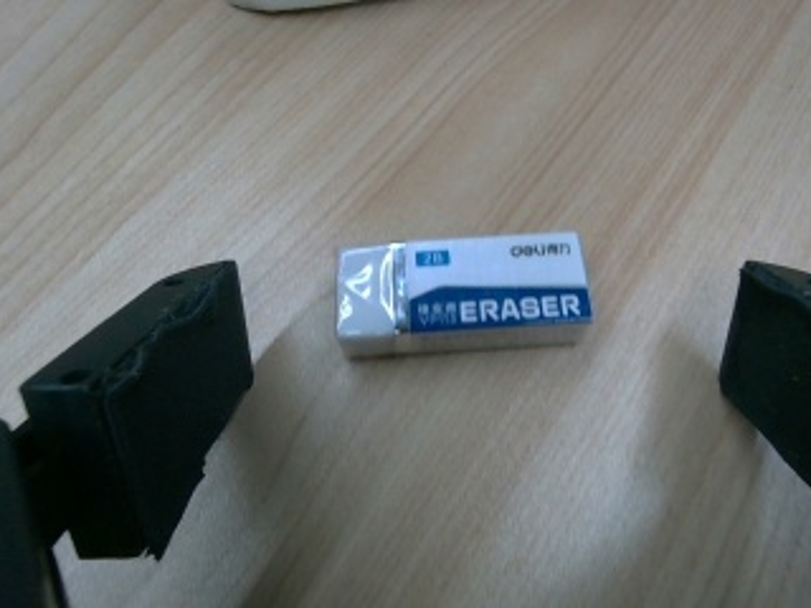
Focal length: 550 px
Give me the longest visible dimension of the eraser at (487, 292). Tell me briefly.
Roughly 4.2 centimeters at its longest.
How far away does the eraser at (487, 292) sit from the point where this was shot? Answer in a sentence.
Its depth is about 9.3 centimeters.
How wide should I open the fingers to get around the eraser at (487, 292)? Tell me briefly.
Around 1.9 centimeters, I'd say.
